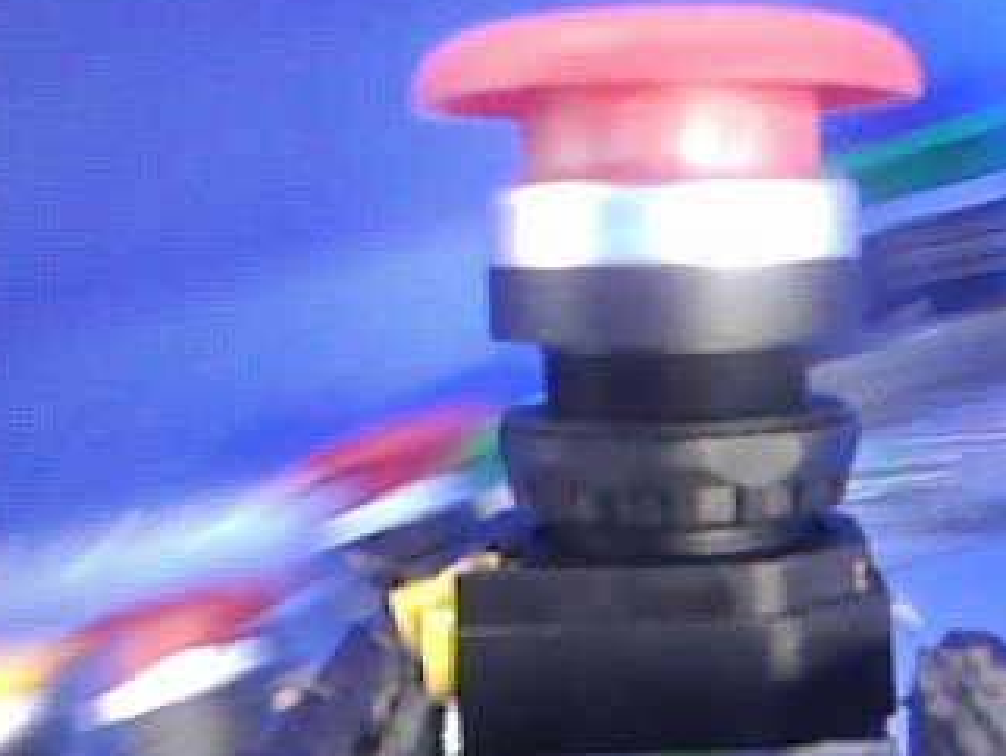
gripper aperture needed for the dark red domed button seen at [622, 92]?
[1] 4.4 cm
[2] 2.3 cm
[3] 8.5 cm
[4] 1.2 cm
4
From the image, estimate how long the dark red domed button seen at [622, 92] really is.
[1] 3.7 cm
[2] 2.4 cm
1
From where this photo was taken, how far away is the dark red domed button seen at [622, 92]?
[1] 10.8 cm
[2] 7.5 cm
1
